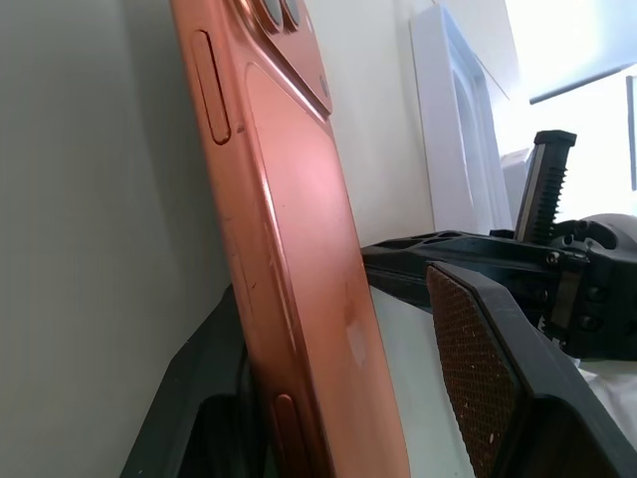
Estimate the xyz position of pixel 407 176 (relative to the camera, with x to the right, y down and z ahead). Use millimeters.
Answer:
(46, -34, 206)

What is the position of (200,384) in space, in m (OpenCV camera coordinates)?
(-0.019, 0.022, 0.061)

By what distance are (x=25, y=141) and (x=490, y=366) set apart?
0.290 ft

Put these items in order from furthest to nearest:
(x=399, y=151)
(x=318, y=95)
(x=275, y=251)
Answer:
1. (x=399, y=151)
2. (x=318, y=95)
3. (x=275, y=251)

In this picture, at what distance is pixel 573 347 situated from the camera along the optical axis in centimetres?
14.2

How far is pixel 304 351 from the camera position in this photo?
6.3 centimetres

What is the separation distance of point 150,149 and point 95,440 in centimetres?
5.7

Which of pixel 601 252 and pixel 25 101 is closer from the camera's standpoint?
pixel 25 101

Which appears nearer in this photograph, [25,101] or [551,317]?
[25,101]

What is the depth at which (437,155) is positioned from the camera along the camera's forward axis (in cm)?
23.2

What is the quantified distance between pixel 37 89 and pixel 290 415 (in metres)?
0.073

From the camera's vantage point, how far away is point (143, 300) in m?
0.075

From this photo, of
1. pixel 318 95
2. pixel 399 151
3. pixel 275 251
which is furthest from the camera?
pixel 399 151

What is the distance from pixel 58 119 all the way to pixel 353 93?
0.414 feet

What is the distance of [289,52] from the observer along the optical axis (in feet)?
0.341

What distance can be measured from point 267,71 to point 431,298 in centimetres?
7.0

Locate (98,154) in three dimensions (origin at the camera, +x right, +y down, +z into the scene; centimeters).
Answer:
(-4.3, -1.7, 7.6)

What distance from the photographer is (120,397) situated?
0.226ft

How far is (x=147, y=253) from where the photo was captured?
0.255ft

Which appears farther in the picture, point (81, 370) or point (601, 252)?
point (601, 252)

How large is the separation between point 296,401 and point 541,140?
0.507 ft

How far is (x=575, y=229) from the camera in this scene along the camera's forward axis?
154 mm

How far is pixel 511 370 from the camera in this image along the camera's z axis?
6.0 centimetres
